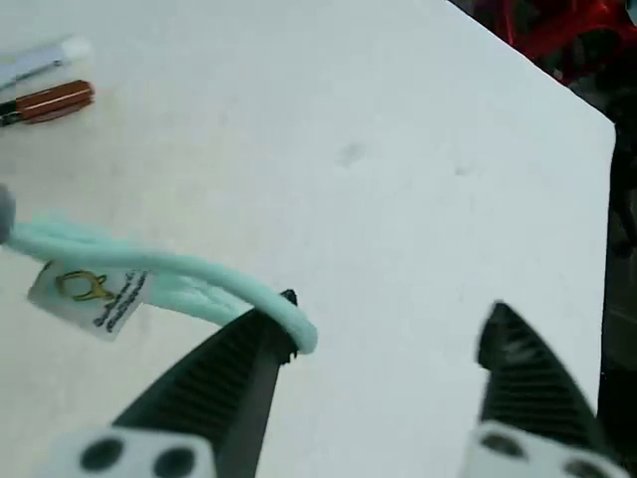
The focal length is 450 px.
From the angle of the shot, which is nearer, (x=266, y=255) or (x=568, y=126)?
(x=266, y=255)

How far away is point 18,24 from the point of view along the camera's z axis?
26.0 cm

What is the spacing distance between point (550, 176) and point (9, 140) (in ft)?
1.567

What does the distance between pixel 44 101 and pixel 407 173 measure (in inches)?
10.43

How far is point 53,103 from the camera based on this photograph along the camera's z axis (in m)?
0.259

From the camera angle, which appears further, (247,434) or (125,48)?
(125,48)

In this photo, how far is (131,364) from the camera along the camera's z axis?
0.261 metres

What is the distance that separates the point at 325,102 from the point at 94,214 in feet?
0.620

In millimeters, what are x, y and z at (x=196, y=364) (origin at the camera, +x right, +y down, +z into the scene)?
(-29, 28, 100)

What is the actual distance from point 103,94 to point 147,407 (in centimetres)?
24.7

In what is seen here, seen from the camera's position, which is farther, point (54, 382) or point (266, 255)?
point (266, 255)

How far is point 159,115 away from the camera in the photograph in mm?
291

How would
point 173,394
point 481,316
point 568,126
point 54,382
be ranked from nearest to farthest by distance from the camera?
1. point 173,394
2. point 54,382
3. point 481,316
4. point 568,126

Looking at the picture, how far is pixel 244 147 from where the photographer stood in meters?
0.316

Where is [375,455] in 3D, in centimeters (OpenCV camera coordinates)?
(3.4, 15.7, 32.7)

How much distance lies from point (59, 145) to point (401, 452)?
0.310 metres

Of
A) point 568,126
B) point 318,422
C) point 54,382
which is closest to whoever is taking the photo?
point 54,382

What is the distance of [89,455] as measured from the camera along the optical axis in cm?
7.2

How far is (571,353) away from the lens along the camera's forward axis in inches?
17.84

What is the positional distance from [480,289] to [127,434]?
37.0 cm

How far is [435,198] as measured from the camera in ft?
1.303

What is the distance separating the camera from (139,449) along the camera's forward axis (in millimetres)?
74

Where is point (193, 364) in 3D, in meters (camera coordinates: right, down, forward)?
(-0.030, 0.028, 0.100)
